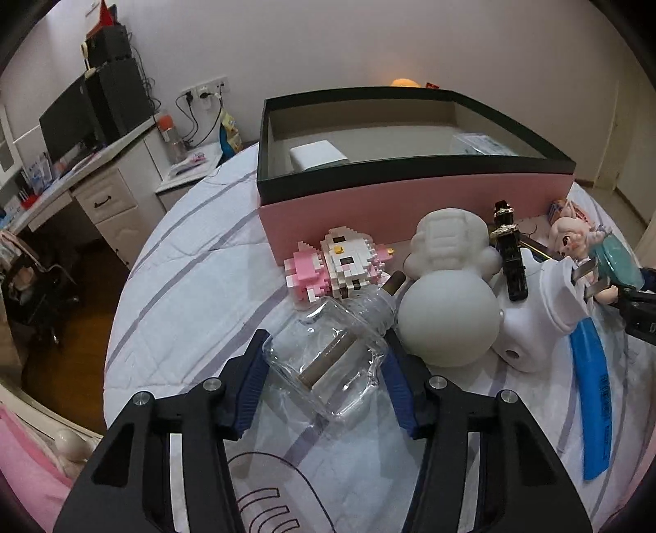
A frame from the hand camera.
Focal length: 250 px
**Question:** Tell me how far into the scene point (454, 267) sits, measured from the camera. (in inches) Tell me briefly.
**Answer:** In camera coordinates, point (454, 267) has a depth of 3.7 in.

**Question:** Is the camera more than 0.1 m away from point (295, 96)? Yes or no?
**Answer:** yes

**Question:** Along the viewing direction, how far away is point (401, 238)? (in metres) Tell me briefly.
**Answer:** The estimated depth of point (401, 238) from the camera is 0.157 m.

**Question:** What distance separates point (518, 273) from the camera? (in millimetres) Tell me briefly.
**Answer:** Measured from the camera, point (518, 273) is 89 mm away.

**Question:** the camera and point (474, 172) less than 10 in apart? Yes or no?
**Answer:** yes

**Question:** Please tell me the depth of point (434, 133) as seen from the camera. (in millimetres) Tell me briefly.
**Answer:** Point (434, 133) lies at roughly 273 mm from the camera.

